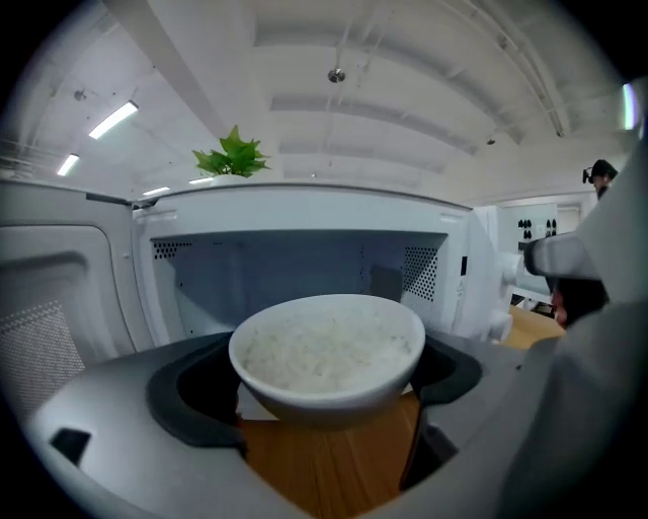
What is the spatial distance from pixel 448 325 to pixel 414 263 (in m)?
0.092

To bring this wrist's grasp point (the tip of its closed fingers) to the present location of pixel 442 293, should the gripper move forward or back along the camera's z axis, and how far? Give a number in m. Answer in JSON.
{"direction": "forward", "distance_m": 0.036}

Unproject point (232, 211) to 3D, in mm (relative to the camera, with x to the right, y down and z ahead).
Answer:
(-64, -34, 95)

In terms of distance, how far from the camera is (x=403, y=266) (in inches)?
8.53

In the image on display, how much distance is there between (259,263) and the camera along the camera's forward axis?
33.7 centimetres

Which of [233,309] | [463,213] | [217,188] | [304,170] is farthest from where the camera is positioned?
[304,170]

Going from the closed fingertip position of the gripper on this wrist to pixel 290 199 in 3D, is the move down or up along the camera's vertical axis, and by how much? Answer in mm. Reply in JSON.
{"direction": "up", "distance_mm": 96}

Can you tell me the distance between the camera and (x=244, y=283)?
327mm

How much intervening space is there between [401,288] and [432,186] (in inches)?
247.68

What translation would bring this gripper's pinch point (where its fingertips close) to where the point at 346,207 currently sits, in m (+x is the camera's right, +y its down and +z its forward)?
(0.008, -0.092, -0.003)

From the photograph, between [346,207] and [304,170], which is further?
[304,170]

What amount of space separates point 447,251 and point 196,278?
0.307 m

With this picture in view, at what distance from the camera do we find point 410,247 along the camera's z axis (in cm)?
19.9

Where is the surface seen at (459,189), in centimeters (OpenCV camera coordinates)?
(422.2, -224.8, 363.8)

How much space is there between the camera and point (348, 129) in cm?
302.2

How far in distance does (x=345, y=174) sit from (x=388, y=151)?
1.630 m

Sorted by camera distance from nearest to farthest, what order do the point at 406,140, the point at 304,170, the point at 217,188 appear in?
the point at 217,188
the point at 406,140
the point at 304,170

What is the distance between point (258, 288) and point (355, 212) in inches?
12.16

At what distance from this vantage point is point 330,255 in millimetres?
367

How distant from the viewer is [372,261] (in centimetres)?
32.3

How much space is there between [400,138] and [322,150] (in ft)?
7.083

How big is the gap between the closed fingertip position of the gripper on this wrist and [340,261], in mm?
268

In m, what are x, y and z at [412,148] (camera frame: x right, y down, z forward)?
(2.505, -3.197, 3.442)

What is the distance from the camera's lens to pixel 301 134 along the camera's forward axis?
3195 millimetres

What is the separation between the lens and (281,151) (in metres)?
3.764

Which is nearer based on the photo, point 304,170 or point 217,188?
point 217,188

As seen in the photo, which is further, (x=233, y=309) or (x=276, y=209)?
(x=233, y=309)
